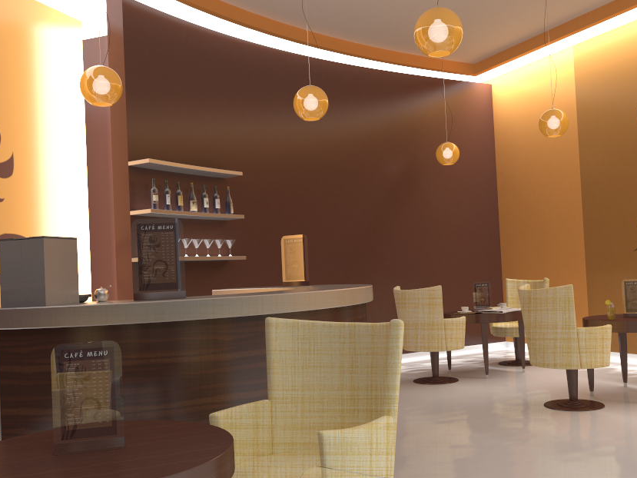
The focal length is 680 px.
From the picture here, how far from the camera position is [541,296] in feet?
17.7

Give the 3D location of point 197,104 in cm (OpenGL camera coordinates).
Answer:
(-123, 137, -698)

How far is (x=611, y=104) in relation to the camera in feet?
26.1

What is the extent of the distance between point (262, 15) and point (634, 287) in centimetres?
466

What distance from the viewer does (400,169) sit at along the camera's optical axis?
8.95m

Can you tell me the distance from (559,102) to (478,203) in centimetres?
173

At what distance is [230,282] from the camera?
23.5ft

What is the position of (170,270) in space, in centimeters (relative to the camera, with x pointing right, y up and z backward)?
(-76, -16, -351)

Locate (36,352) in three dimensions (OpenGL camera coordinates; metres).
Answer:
(-1.34, -0.54, -3.26)

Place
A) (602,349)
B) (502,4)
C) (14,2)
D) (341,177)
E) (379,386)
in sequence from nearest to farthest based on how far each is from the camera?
(379,386) < (602,349) < (14,2) < (502,4) < (341,177)

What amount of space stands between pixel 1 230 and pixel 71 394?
414 cm

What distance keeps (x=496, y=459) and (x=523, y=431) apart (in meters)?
0.76

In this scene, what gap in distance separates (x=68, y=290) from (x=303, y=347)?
1.36 m

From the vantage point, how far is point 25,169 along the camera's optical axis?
6062 mm

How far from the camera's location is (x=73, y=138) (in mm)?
6637

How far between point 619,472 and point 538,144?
5.97 meters

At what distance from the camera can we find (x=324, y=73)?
8.36 metres

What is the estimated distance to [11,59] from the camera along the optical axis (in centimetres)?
601

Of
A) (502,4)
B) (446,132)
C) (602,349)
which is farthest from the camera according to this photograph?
(446,132)

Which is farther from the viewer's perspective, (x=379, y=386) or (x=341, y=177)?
(x=341, y=177)

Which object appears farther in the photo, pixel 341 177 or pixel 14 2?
pixel 341 177

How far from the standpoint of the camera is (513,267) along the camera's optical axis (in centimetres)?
946
